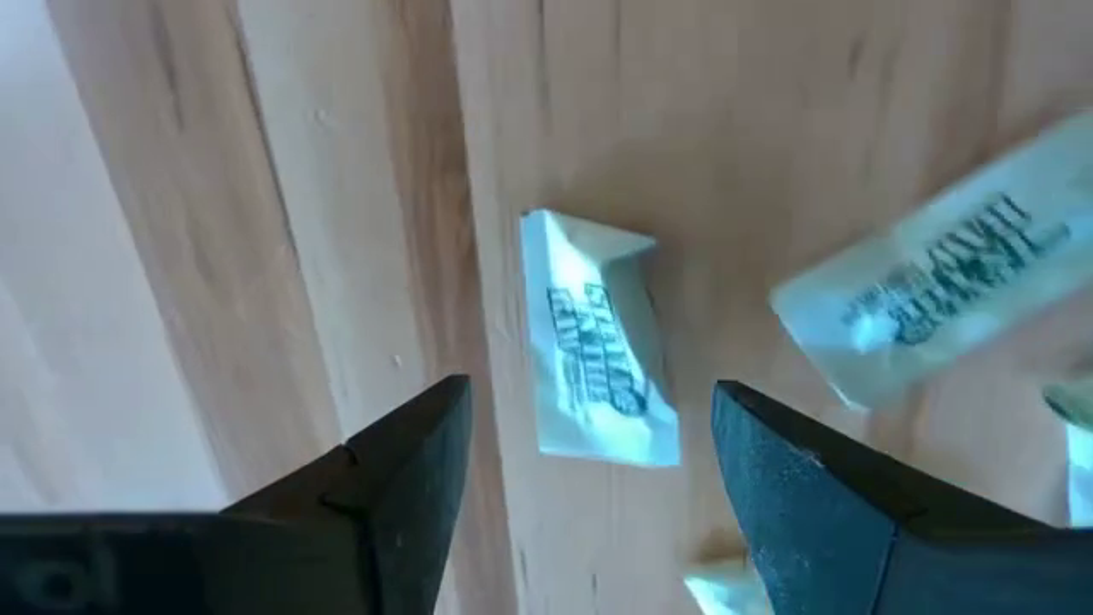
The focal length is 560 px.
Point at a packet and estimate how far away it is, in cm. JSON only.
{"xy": [605, 415], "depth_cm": 12.3}
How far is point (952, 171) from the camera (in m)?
0.10
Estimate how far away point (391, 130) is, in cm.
11.4
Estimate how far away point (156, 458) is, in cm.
16.3
